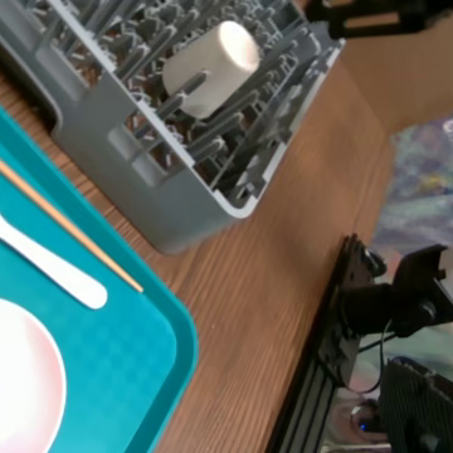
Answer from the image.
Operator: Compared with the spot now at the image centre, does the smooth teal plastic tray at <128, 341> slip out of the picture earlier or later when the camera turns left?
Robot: later
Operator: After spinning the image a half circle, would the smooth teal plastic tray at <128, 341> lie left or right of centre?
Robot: right
